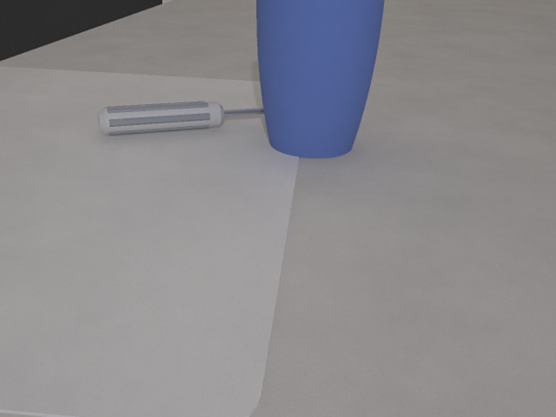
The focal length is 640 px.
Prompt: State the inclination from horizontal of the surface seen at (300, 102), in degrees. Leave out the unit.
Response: 82

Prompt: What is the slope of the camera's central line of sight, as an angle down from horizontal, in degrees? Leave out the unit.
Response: 24

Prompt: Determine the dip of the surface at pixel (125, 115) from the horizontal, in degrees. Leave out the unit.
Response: 52

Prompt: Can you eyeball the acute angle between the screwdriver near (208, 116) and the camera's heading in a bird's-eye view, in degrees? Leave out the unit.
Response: 68

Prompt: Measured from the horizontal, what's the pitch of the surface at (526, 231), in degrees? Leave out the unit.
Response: 0

